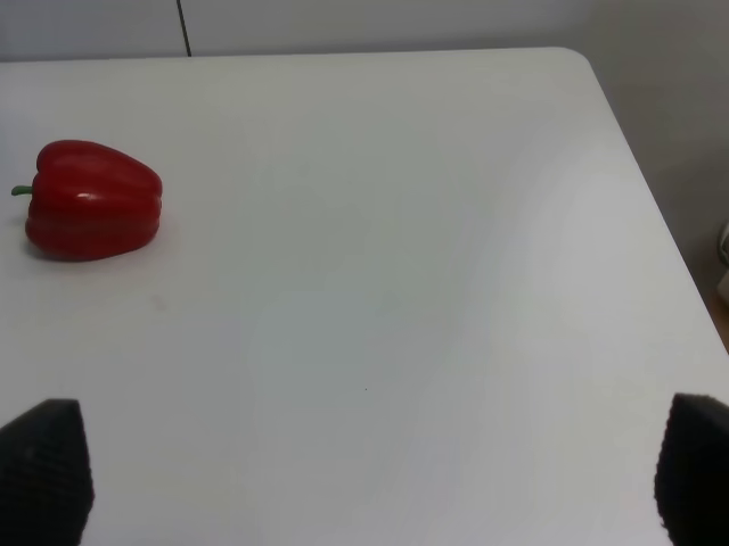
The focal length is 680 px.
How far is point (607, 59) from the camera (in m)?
0.713
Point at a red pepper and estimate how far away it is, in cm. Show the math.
Position in the image: (95, 209)
Endpoints: (81, 259), (92, 142)
Apparent span = sqrt((92 - 81)^2 + (259 - 142)^2) = 118 px
Real span: about 8.1 cm
Distance = focal length * real span / apparent span = 680 * 8.1 / 118 = 46.7 cm
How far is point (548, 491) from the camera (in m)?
0.386
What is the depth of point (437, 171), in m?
0.563
